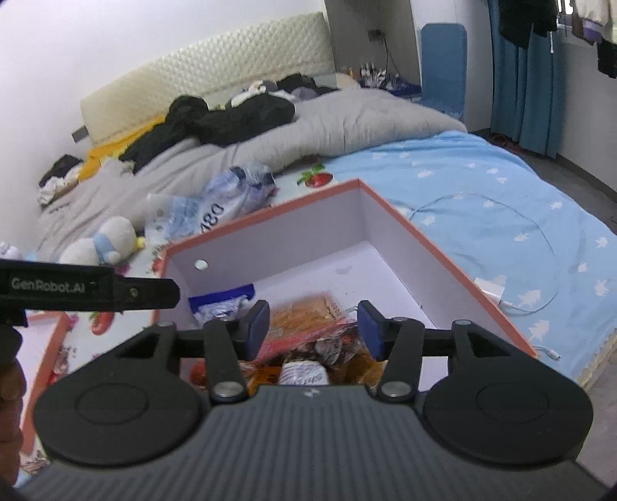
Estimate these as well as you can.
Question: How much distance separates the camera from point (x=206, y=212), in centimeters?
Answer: 54.8

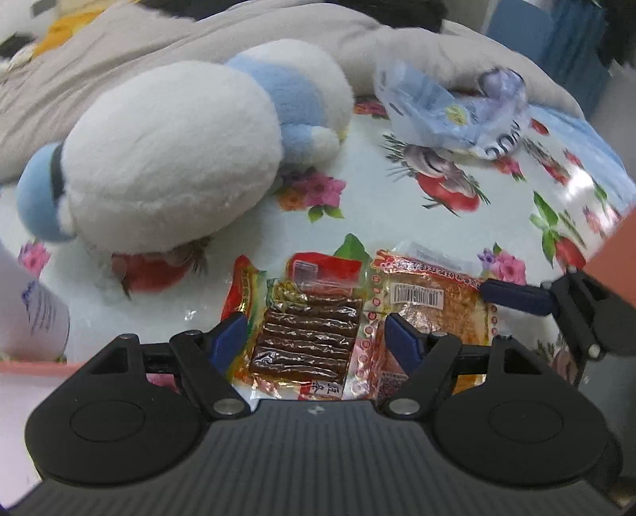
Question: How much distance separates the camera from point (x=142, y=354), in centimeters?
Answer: 7.8

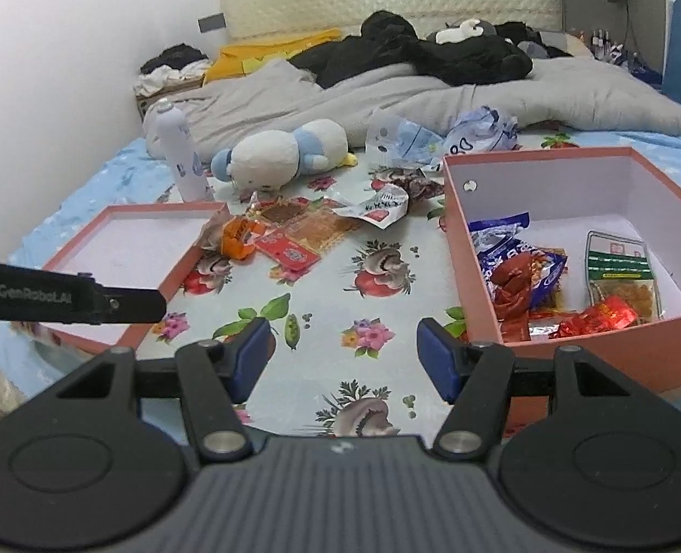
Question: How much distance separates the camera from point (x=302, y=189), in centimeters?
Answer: 73.5

